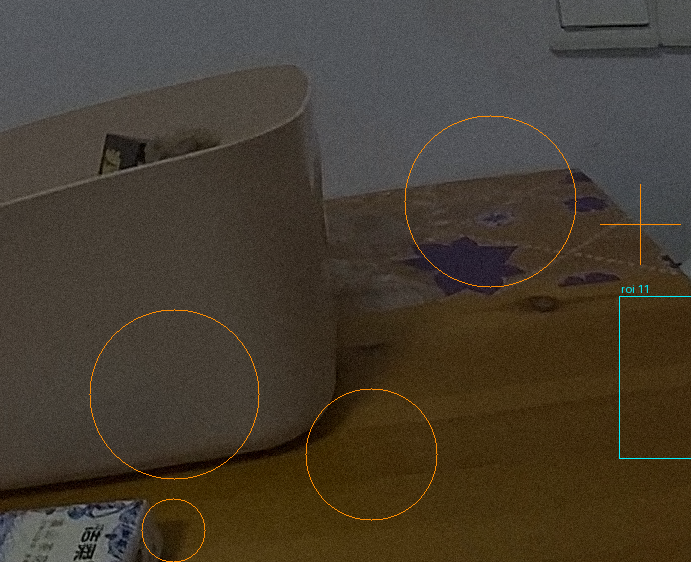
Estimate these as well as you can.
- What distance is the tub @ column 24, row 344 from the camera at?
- 23.4 cm
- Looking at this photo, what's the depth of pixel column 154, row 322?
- 23.7 cm
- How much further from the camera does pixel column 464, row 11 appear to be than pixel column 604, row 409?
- 23.3 cm
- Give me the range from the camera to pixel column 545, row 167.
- 55.0 cm
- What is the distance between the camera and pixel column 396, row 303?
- 38.0 cm
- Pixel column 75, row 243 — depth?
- 22.0 cm
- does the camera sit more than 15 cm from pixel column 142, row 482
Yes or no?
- Yes
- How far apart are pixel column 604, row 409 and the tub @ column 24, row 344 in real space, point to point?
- 21.1 cm
